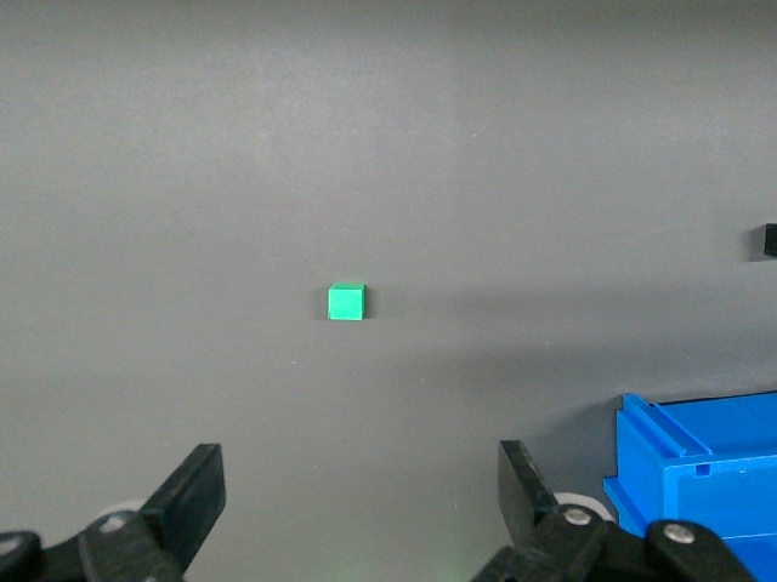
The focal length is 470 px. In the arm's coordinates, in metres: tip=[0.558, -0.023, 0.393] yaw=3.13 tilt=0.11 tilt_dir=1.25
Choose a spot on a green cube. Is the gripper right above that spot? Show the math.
Green cube: at (346, 296)
Where the gripper would land: (395, 282)
Error right in the picture ≈ -0.055 m
Error up in the picture ≈ -0.013 m
Picture right, in the arm's axes = (cos(yaw), sin(yaw)) = (cos(3.13), sin(3.13)) = (-1.000, 0.012)
Picture up, in the arm's axes = (-sin(yaw), cos(yaw)) = (-0.012, -1.000)
Move = error right × picture right + error up × picture up = -0.055 × (-1.000, 0.012) + (-0.013) × (-0.012, -1.000) = (0.055, 0.012) m
Target = tip + move = (0.558, -0.023) + (0.055, 0.012) = (0.613, -0.011) m
Length of the move = √(0.055² + 0.012²) = 0.056 m
Lined up (within 0.02 m)? 0.056 ≥ 0.02, so no
